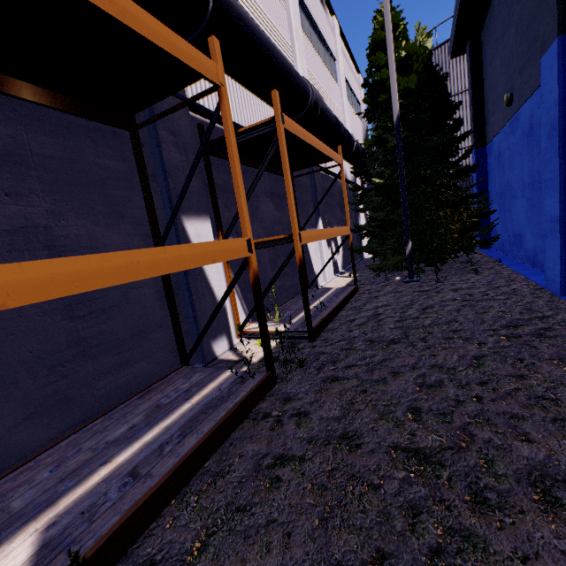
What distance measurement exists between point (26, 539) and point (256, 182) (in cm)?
550

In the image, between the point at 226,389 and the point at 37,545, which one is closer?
the point at 37,545

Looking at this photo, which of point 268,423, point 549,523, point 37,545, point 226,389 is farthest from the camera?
point 226,389

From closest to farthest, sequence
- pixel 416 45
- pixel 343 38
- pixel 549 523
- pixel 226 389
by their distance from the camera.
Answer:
1. pixel 549 523
2. pixel 226 389
3. pixel 416 45
4. pixel 343 38

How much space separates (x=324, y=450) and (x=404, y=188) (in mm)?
9065

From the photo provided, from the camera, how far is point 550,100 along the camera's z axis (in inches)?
229

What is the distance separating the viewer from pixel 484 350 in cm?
436

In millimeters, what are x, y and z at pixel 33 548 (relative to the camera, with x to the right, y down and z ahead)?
(-1833, 1950, 2076)

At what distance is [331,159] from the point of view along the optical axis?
8.98m

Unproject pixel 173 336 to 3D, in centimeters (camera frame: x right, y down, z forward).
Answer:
(-196, 96, 507)

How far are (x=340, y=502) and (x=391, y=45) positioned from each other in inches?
463

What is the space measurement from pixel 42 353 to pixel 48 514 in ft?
5.68

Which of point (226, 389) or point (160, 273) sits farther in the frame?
point (226, 389)

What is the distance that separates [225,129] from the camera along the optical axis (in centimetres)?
377

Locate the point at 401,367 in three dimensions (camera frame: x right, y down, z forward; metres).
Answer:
(1.77, 1.27, 4.25)

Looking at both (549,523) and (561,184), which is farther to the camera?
(561,184)

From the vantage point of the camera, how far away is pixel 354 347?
5.25 m

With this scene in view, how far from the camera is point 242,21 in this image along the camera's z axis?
4906 mm

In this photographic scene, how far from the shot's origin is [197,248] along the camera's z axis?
3.06 meters

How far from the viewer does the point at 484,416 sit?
297 centimetres

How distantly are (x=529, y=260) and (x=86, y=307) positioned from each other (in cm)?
1213

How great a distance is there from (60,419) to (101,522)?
6.01 ft

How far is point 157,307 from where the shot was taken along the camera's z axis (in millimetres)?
4820
